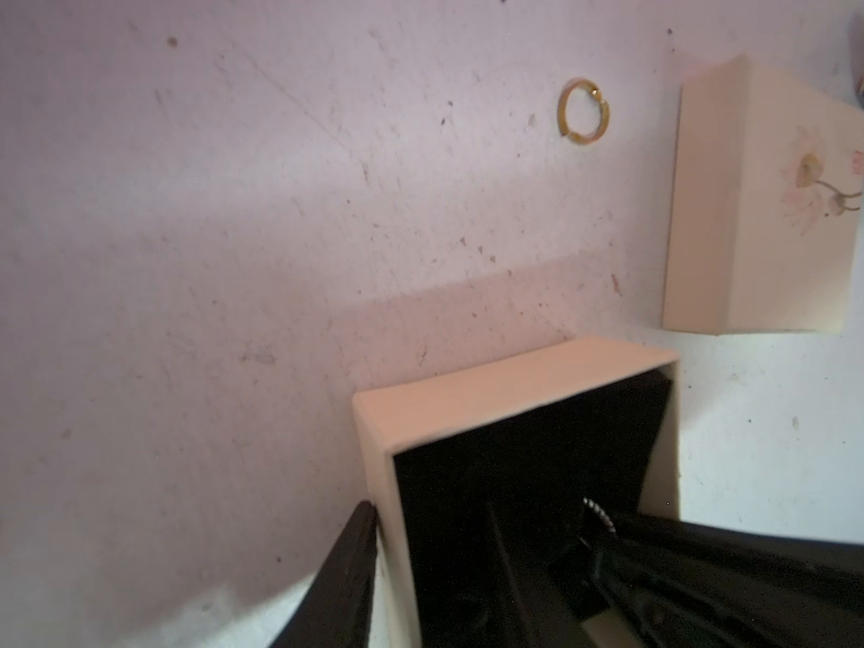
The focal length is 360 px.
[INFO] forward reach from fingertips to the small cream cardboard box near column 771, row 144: 7.4 centimeters.
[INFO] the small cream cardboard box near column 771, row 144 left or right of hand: Right.
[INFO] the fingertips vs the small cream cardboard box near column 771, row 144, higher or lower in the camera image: Lower.
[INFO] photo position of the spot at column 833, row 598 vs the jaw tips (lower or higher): Lower.
